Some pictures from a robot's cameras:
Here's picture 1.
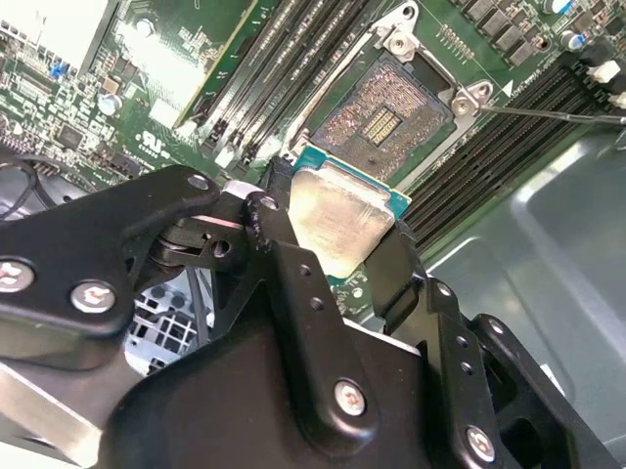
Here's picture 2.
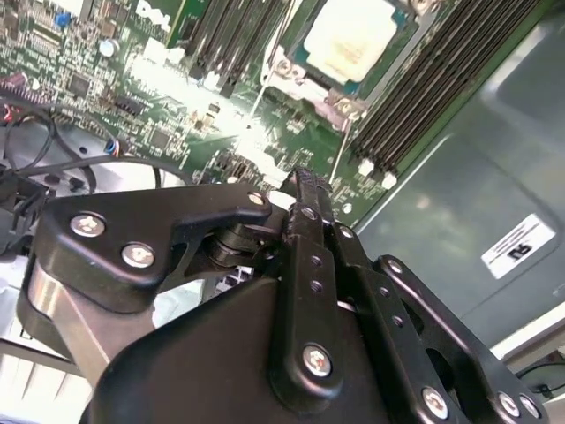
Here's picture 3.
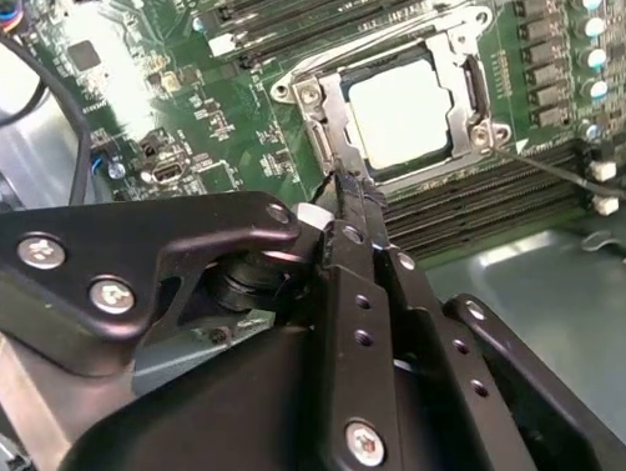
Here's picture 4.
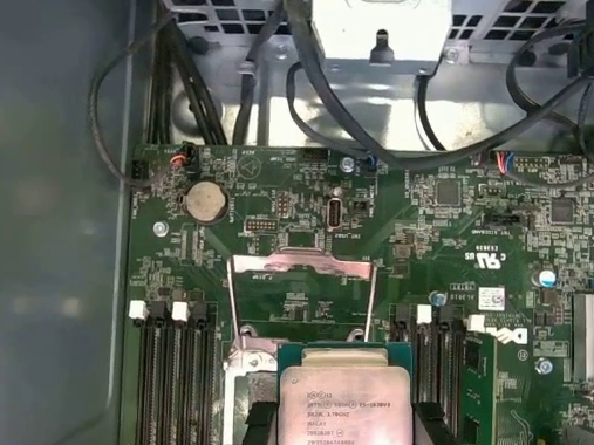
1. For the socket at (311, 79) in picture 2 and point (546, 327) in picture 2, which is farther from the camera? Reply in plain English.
The farther one is the socket at (311, 79) in picture 2.
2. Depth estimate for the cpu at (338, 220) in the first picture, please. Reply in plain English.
The camera is 144 millimeters from the cpu at (338, 220) in the first picture.
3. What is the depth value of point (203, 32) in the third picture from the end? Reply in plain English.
Roughly 202 millimeters from the viewpoint.
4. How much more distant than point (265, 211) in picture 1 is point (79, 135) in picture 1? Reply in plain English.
Something like 108 millimeters.
